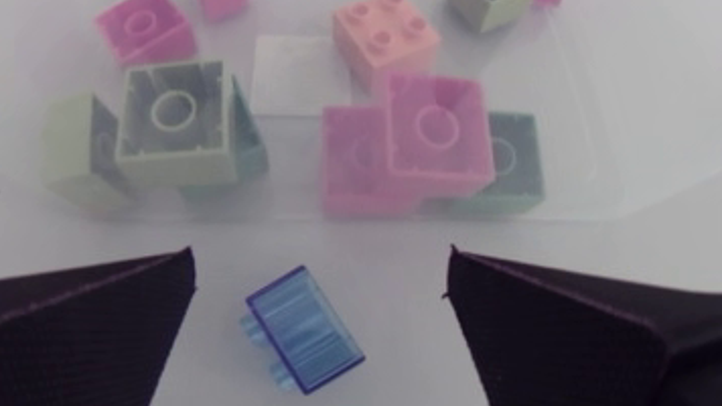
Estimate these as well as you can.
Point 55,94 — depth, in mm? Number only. 169
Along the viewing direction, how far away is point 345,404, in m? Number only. 0.141
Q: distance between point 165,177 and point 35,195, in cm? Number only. 8.0
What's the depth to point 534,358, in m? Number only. 0.075
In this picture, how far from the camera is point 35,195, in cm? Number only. 15.3
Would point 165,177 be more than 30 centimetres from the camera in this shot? no
